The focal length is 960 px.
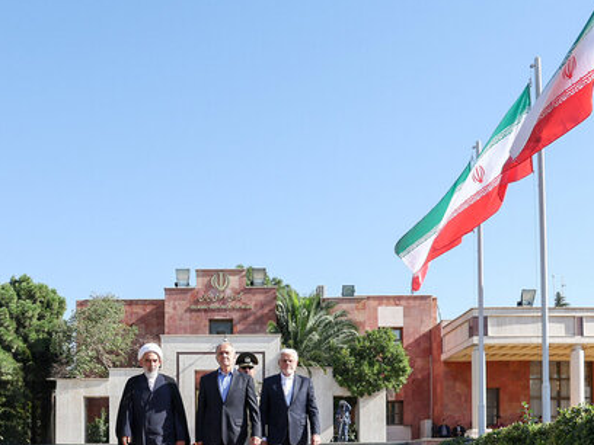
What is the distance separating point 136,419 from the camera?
32.9 feet

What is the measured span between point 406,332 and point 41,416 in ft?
54.9

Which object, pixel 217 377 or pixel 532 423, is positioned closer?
pixel 217 377

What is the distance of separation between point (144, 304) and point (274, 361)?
32.7 feet

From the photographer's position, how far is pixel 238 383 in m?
10.2

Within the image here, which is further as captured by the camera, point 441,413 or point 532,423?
point 441,413

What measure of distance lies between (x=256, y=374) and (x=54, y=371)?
8.06 meters

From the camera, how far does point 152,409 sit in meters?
9.96

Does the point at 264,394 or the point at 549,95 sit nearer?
the point at 264,394

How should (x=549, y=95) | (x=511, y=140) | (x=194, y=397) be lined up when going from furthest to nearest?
(x=194, y=397) > (x=511, y=140) > (x=549, y=95)

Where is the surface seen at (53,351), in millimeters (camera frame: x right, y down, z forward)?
(-10116, 5343, 39034)

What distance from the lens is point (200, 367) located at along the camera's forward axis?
117ft

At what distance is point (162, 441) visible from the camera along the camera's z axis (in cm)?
1000

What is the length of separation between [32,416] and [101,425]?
4987 mm

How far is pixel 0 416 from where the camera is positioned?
3789cm

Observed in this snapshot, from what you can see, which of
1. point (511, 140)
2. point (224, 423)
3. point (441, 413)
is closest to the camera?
point (224, 423)

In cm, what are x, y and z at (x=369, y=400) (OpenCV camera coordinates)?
(274, 681, 3663)

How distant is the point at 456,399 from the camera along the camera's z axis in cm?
4317

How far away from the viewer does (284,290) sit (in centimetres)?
4323

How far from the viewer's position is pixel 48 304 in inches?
1602

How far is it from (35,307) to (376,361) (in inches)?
566

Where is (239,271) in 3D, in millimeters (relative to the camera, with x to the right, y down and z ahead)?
(-2482, 2104, 41189)

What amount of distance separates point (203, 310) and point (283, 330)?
3553 millimetres
